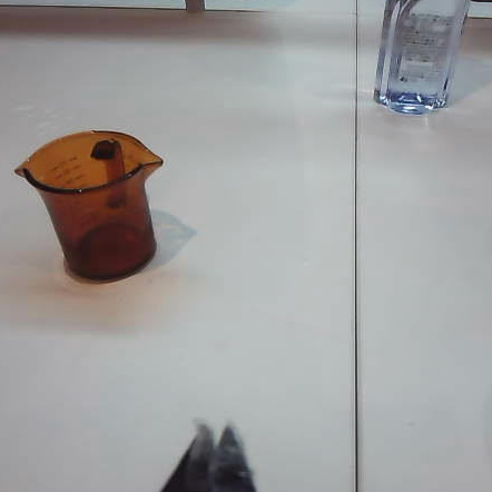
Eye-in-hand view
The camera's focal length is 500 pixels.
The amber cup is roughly 5.3 centimetres across.
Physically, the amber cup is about 8.0 centimetres in length.
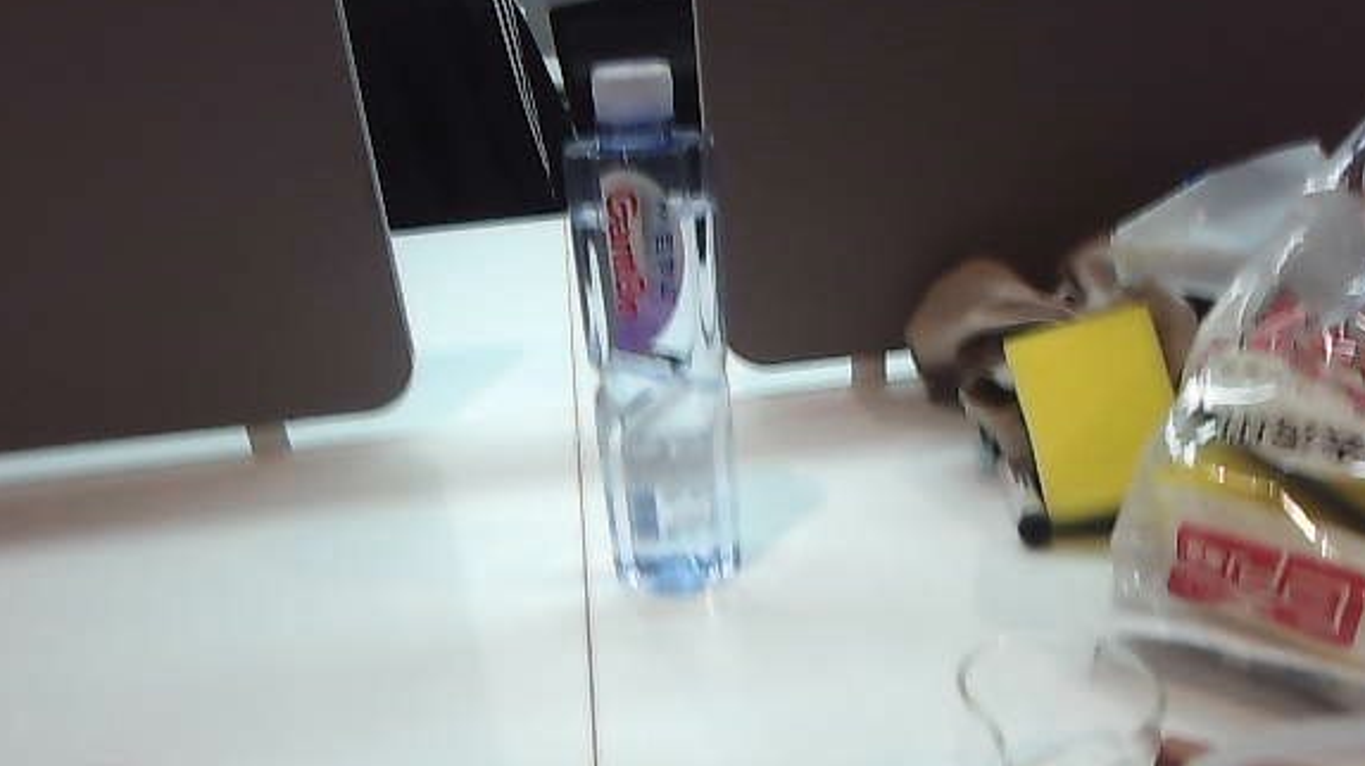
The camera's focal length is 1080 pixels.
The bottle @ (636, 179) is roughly 5.8 centimetres across.
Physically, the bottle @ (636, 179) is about 22.6 centimetres in length.
